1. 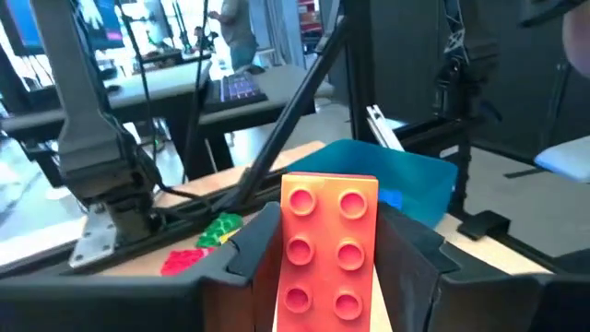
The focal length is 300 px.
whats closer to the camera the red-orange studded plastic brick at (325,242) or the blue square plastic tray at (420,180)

The red-orange studded plastic brick

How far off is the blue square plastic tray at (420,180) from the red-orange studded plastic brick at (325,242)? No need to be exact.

324 millimeters

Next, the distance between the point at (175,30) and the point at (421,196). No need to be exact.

3200 millimeters

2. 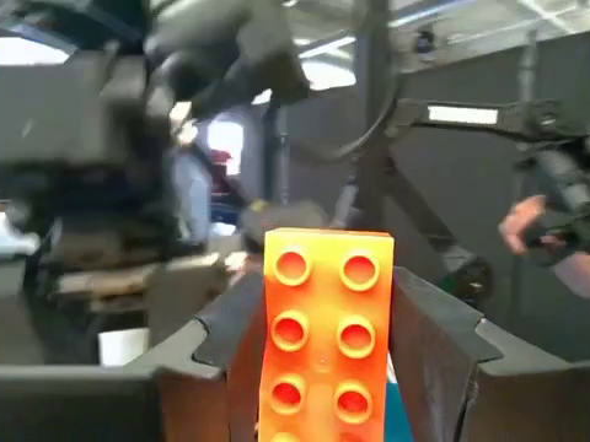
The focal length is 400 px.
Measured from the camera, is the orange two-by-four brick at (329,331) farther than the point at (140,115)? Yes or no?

No

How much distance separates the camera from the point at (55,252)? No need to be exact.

150 millimeters

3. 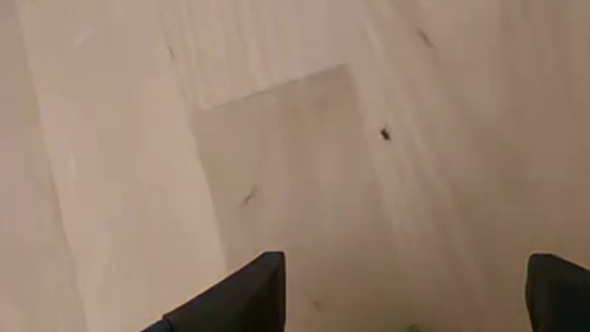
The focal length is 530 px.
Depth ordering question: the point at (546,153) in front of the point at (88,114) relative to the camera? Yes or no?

Yes

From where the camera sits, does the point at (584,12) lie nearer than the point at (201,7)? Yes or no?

Yes

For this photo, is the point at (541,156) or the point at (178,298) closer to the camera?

The point at (541,156)

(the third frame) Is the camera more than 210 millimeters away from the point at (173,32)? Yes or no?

No

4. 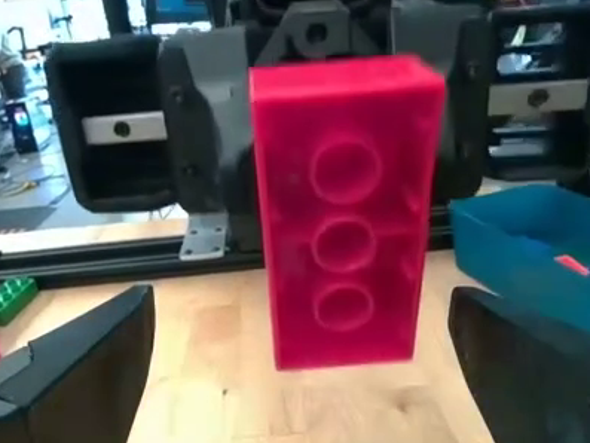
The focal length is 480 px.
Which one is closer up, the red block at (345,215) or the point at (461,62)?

The red block at (345,215)

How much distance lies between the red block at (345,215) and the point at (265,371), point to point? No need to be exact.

324 millimeters

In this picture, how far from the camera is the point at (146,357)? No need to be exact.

99 millimeters

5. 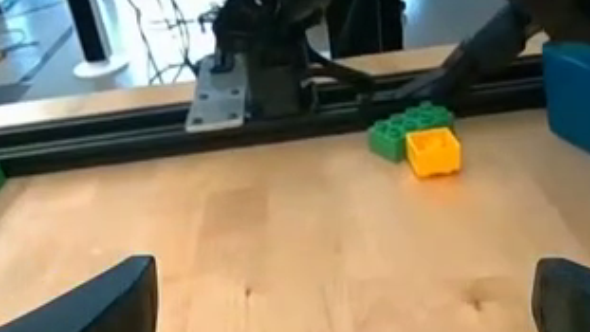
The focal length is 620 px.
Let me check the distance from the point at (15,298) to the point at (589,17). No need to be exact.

387 millimeters

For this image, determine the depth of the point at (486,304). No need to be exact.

334 millimeters

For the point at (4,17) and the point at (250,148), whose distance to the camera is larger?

The point at (4,17)

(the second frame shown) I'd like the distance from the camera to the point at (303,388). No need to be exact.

99 millimeters

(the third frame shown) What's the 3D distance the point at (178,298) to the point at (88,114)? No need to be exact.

62 millimeters

